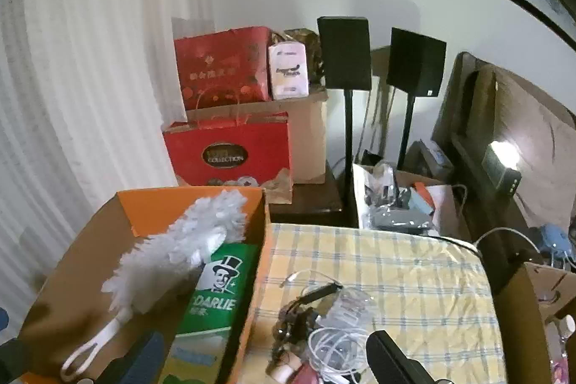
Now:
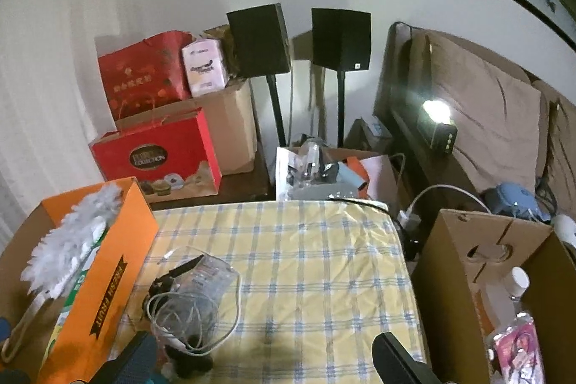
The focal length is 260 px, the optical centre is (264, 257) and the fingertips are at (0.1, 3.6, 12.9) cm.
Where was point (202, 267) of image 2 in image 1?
[348, 299]
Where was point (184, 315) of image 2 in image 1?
[346, 352]
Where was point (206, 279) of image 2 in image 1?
[357, 314]
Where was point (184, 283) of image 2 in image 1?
[337, 317]
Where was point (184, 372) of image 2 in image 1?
out of view
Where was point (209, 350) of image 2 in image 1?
[360, 382]
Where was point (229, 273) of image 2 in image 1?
[372, 307]
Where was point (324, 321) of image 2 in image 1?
[444, 353]
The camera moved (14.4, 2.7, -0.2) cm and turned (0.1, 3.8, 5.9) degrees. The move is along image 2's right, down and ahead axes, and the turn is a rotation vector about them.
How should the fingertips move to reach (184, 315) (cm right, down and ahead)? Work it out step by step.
Match in image 1: (346, 352)
Lens distortion: too large to triangulate
Depth by eye ≈ 22.8 cm
Right of the camera ≈ -7.4 cm
Down from the camera ≈ 5.4 cm
Offset = (right, down, depth) - fingertips = (-7.4, 5.4, 22.8) - (0.1, 3.6, 12.9) = (-7.5, 1.8, 9.9) cm
Between the fingers? no
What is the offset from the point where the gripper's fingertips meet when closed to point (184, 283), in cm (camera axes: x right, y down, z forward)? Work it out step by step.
Match in image 1: (337, 317)
Lens distortion: small
With the camera's turn undone = (337, 317) rotated by (-0.1, -3.8, -5.9) degrees = (324, 310)
Parallax in x = 324 - 184 = 140 px
Pixels from centre = 324 - 264 = 60 px
Depth = (focal length × move right - pixels from centre × move ahead) / parallax = (260 × 14.4 - 60 × (-0.2)) / 140 = (3744 - (-12)) / 140 = 3756 / 140 = 26.8 cm
Right of the camera ≈ -8.5 cm
Down from the camera ≈ 2.7 cm
Offset = (right, down, depth) - fingertips = (-8.5, 2.7, 26.8) - (0.1, 3.6, 12.9) = (-8.6, -0.9, 13.9) cm
Between the fingers? no
